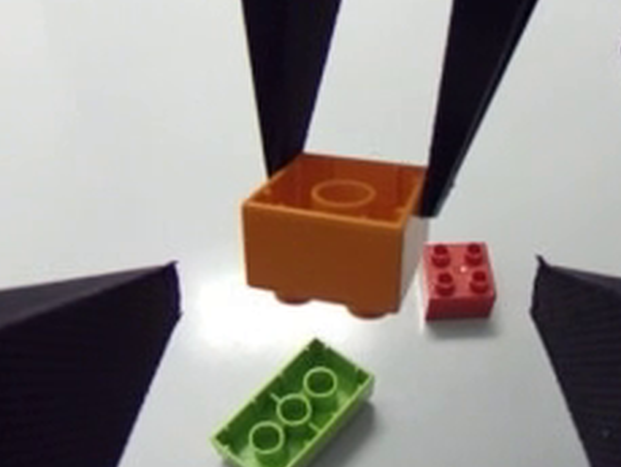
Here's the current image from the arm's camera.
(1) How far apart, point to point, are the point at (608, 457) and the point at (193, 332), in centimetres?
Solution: 22.2
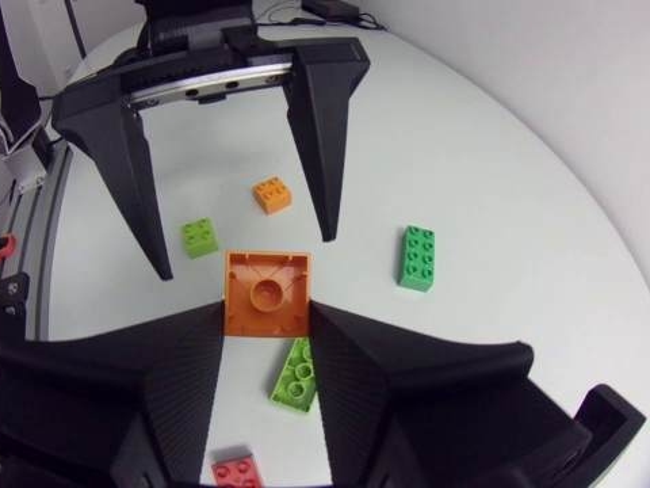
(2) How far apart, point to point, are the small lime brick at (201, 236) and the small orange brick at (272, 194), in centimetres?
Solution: 8.8
